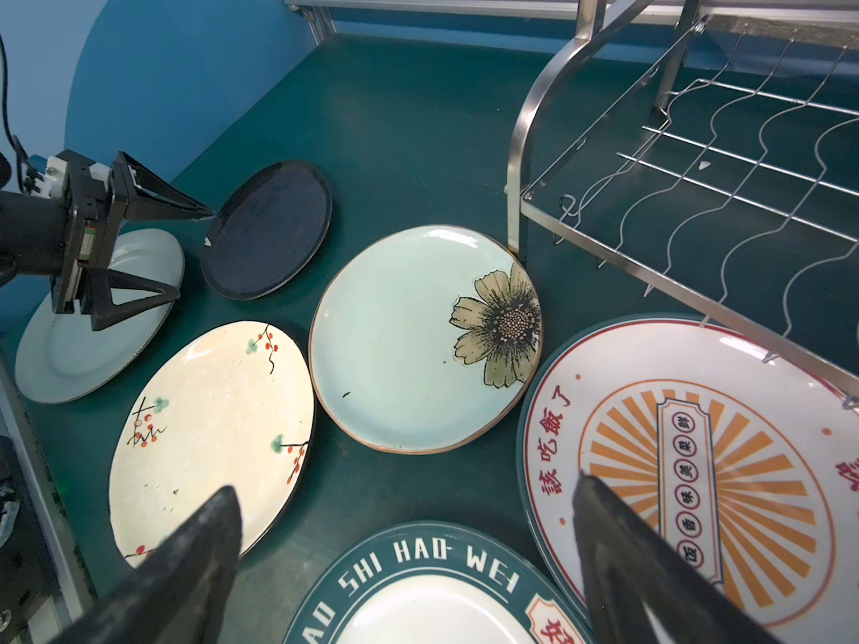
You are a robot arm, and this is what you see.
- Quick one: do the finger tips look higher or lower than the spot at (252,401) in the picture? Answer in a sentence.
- In the picture, the finger tips appear lower than the spot at (252,401).
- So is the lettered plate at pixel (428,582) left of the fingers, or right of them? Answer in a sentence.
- Aligning the TCP with the lettered plate at pixel (428,582) requires a shift to the right.
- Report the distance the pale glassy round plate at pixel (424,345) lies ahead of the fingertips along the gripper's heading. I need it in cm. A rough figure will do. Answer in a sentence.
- The remaining forward travel before the fingers are even with the pale glassy round plate at pixel (424,345) is 20cm.
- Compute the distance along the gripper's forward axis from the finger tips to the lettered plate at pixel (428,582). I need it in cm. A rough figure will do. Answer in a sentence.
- Projected onto the approach axis, the distance from the fingertips to the lettered plate at pixel (428,582) comes to 6cm.
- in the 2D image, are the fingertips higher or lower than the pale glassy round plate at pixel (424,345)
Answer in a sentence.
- The fingertips are lower in the 2D image.
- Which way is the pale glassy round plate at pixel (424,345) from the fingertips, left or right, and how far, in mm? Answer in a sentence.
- The lateral move that lines the hand up with the pale glassy round plate at pixel (424,345) is 27mm to the right.
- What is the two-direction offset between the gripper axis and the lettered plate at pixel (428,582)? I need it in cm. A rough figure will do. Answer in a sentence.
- To line the gripper up with the lettered plate at pixel (428,582) in its own frame, it should move 2cm to the right and 17cm down.
